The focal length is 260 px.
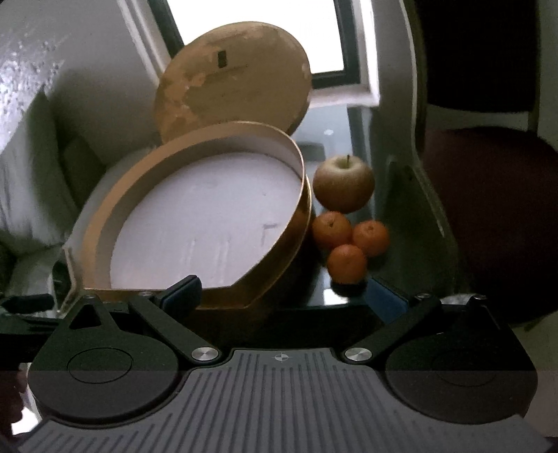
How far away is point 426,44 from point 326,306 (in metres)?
0.470

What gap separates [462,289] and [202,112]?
53.1 centimetres

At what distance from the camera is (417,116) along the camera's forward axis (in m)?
0.414

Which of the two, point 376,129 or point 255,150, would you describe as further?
point 376,129

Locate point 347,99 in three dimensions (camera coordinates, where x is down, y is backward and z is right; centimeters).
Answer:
(-32.4, -60.9, 16.0)

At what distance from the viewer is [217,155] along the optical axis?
17.41 inches

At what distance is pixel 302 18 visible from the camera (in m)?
0.493

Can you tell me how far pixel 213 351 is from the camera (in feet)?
0.200

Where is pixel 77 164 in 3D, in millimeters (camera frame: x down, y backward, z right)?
(-191, -615, -658)

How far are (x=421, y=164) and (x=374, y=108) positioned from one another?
0.655 feet

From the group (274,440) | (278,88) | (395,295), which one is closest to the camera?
(274,440)

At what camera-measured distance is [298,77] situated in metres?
0.439

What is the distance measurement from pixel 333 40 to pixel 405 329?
68.0 centimetres

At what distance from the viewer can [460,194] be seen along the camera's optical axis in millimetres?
323

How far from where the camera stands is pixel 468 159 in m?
0.358

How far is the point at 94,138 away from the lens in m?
0.578

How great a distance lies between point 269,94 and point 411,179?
0.299 metres

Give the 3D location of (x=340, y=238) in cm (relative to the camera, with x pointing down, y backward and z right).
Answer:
(1.4, -27.3, 5.8)

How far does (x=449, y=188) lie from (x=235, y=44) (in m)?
0.505

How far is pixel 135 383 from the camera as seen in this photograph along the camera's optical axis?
0.141ft

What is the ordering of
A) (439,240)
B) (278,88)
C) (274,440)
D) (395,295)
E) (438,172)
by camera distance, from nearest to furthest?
(274,440) < (395,295) < (439,240) < (438,172) < (278,88)

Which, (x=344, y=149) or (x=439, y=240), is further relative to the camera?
(x=344, y=149)

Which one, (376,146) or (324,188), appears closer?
(324,188)
